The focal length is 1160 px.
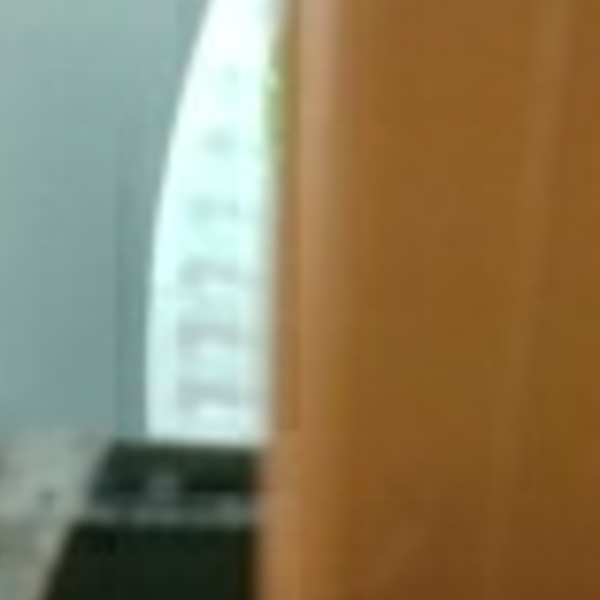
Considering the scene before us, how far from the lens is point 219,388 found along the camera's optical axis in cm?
16.5

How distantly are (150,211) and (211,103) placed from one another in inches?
1.80

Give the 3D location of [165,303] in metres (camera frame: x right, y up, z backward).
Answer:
(-0.019, -0.001, -0.166)

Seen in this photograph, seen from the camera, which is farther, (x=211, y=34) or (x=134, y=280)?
(x=134, y=280)

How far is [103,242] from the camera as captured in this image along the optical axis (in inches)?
8.05

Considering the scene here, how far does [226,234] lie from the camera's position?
0.525ft

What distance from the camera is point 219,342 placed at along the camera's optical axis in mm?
164

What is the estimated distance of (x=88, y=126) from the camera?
204 mm

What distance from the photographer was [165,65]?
19.3cm

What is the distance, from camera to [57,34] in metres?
0.205

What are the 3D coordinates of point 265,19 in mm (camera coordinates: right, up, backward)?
(-4, 35, -150)

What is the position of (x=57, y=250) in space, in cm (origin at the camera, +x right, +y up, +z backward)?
(-4.3, 0.9, -21.1)

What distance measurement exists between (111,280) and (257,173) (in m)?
0.057

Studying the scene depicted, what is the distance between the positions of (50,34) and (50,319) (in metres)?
0.049

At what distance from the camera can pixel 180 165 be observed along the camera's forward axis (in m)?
0.160

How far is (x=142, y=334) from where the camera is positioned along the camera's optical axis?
201 mm

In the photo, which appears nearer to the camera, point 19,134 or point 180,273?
point 180,273

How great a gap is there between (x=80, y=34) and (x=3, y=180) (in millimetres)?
32

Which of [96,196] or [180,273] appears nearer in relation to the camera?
[180,273]

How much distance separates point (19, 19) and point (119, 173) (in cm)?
3.3

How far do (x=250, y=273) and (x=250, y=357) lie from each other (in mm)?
12
